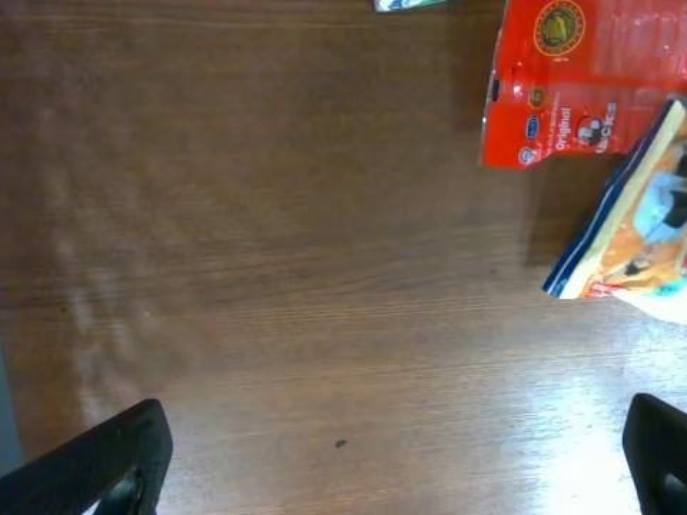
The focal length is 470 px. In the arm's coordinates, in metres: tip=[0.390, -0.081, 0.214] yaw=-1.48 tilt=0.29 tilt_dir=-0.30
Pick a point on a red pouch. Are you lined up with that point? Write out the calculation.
Red pouch: at (597, 57)
Where the gripper would land: (362, 244)
Gap right in the picture ≈ 0.132 m
Gap up in the picture ≈ 0.115 m
Picture right, in the arm's axes = (cos(yaw), sin(yaw)) = (cos(-1.48), sin(-1.48)) = (0.091, -0.996)
Picture up, in the arm's axes = (-sin(yaw), cos(yaw)) = (0.996, 0.091)
Move = gap right × picture right + gap up × picture up = 0.132 × (0.091, -0.996) + 0.115 × (0.996, 0.091) = (0.127, -0.121) m
Target = tip + move = (0.390, -0.081) + (0.127, -0.121) = (0.517, -0.202) m
Distance to move = √(0.127² + (-0.121)²) = 0.175 m
Lined up (within 0.02 m)? 0.175 ≥ 0.02, so no
